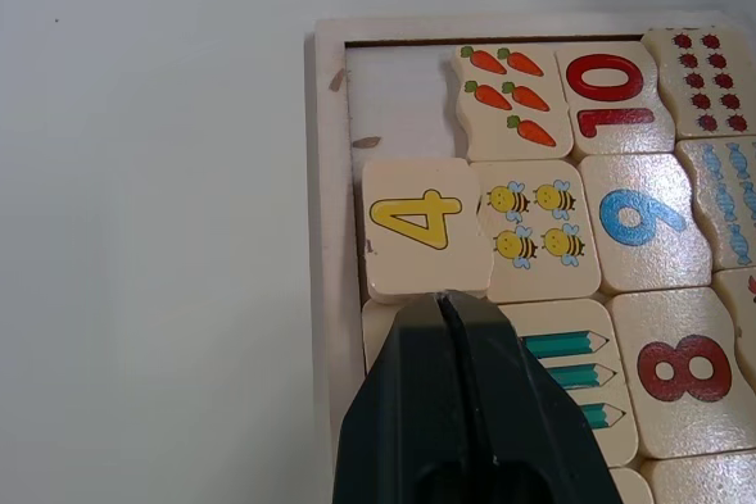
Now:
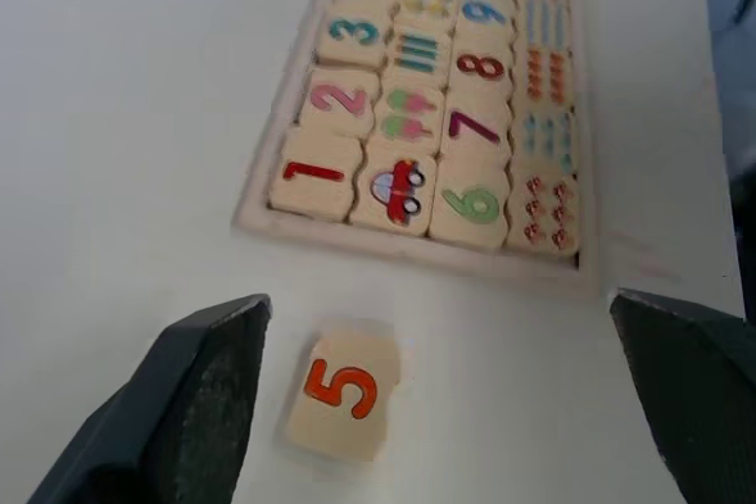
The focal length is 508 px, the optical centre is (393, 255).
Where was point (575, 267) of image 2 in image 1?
out of view
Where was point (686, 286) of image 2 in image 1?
out of view
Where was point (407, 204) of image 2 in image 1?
out of view
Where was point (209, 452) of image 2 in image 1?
on the gripper
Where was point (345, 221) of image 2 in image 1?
out of view
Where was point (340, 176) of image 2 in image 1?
out of view
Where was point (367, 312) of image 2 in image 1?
out of view
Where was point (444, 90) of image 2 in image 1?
[638, 459]
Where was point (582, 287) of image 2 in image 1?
out of view
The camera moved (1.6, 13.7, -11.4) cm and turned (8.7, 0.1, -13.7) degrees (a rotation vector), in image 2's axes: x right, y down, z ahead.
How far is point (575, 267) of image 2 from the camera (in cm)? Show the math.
Same point in image 1: out of view, so can't triangulate
Depth ≈ 18.4 cm
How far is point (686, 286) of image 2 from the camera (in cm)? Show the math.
Same point in image 1: out of view, so can't triangulate
Depth ≈ 18.9 cm
